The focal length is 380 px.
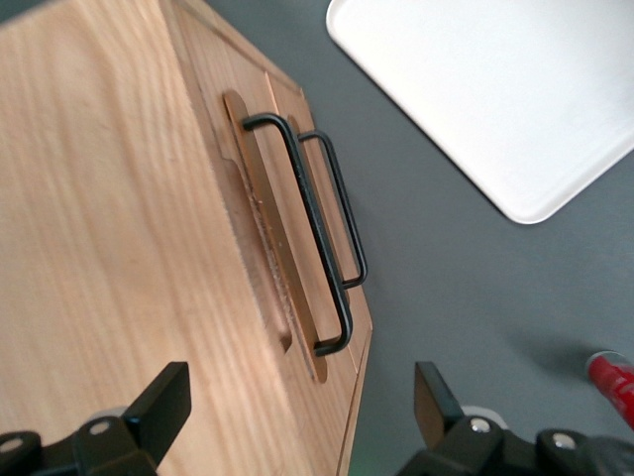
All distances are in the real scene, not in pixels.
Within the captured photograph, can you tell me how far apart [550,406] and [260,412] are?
0.476 metres

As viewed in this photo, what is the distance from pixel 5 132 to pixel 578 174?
22.03 inches

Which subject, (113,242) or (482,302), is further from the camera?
(482,302)

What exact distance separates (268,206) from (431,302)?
345 millimetres

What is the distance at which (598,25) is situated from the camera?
433 millimetres

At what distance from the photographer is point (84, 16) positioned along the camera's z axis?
0.203m

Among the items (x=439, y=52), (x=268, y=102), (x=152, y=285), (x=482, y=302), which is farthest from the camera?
(x=482, y=302)

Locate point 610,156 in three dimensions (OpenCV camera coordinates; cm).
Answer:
(34.7, -9.9, 45.4)

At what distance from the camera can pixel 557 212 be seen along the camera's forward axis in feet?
1.561

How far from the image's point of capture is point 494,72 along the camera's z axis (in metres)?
0.463

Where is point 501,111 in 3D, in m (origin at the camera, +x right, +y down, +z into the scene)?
(0.223, -0.157, 0.469)

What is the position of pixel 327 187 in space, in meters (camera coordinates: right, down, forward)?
(0.007, -0.061, 0.462)

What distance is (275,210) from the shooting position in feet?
0.880

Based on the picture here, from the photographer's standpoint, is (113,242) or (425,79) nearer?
(113,242)

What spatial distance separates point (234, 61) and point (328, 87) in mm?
246

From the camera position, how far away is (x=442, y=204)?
0.502 m

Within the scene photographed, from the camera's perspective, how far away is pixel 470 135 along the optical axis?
48.0 centimetres

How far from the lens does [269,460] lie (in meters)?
0.223

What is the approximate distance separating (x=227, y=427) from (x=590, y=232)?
0.477 metres

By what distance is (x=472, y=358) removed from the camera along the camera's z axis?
527 millimetres

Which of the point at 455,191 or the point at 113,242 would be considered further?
the point at 455,191

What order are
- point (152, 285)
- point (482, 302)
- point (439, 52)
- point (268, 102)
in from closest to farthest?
point (152, 285)
point (268, 102)
point (439, 52)
point (482, 302)

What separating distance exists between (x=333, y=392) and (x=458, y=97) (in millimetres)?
384
